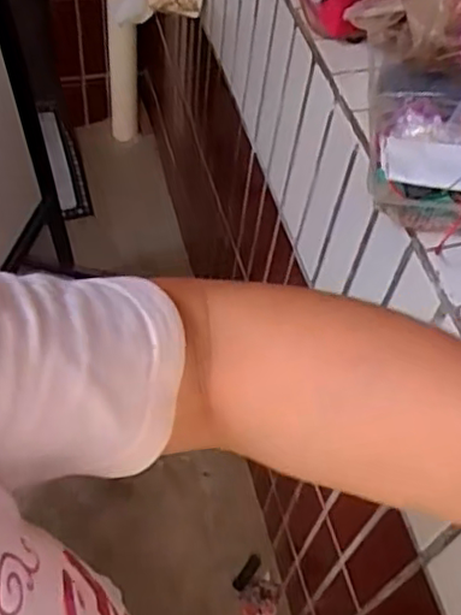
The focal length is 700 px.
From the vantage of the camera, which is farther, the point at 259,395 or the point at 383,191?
the point at 383,191

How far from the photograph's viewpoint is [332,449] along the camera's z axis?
29.6 cm

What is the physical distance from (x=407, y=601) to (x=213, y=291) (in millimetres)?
689

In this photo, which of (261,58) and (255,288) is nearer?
(255,288)

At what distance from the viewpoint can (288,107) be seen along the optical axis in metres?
0.904

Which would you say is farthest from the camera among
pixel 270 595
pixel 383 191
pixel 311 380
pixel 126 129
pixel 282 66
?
pixel 126 129

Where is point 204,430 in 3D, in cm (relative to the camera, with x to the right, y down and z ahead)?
(-1.3, 6.1, 34.8)

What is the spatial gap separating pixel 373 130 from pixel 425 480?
0.446 metres

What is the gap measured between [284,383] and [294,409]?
0.040ft

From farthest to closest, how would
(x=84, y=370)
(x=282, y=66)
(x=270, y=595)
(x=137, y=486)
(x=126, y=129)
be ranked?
(x=126, y=129) > (x=137, y=486) > (x=270, y=595) > (x=282, y=66) > (x=84, y=370)

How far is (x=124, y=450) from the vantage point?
0.294 m

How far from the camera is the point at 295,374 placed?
1.002ft

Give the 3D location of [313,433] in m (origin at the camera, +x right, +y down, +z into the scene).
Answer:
(0.035, 0.054, 0.301)

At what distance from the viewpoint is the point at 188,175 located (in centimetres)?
182.4

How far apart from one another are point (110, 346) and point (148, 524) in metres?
1.179

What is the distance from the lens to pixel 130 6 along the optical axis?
117.2 centimetres

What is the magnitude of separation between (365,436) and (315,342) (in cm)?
4.6

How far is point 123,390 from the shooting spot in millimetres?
278

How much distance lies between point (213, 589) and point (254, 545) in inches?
4.31

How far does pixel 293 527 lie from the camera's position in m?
1.203

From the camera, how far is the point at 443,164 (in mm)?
554

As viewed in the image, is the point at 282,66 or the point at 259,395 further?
the point at 282,66

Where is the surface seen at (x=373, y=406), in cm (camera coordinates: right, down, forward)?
(5.7, 4.0, 28.2)
